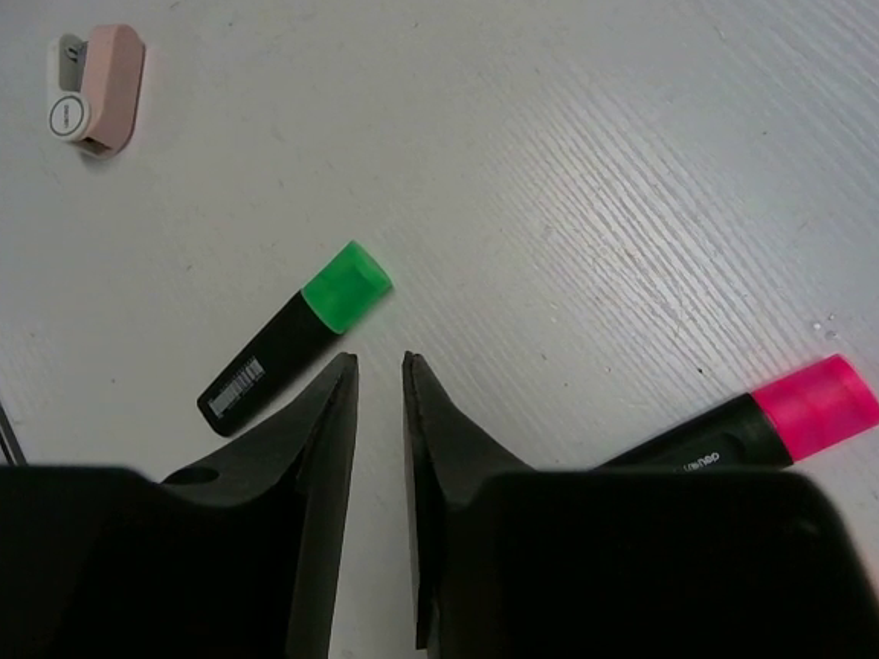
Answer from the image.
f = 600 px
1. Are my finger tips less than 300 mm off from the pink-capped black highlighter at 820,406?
yes
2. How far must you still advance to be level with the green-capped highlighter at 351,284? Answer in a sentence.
Measured along the approach axis, the fingertips are short of the green-capped highlighter at 351,284 by 8.4 cm.
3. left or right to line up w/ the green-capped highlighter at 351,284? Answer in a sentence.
The lateral correction needed for the green-capped highlighter at 351,284 is to the left.
